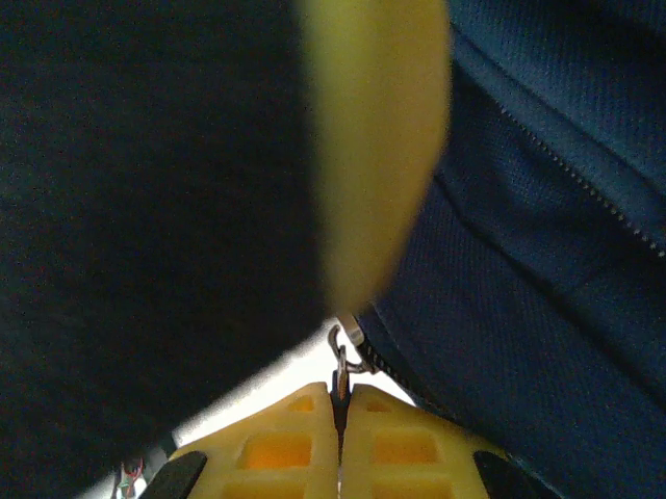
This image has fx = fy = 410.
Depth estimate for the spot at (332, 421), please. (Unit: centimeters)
I'd say 7.3 cm.
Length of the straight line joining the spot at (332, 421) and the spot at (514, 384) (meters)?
Close to 0.034 m.
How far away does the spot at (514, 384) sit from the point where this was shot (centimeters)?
Roughly 7.4 cm from the viewpoint.
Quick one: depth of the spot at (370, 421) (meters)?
Approximately 0.073 m.
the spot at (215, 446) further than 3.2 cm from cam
Yep.
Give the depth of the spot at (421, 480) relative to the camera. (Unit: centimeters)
The spot at (421, 480) sits about 5.8 cm away.
